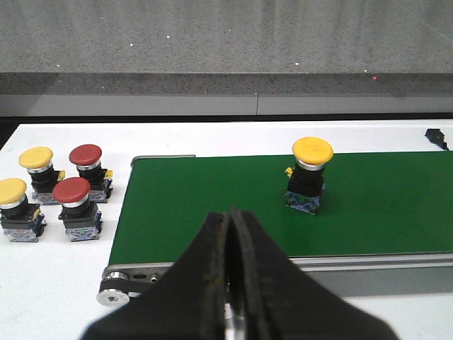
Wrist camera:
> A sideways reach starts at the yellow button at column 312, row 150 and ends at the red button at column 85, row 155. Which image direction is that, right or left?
left
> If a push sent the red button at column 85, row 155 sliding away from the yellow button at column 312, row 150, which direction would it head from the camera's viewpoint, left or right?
left
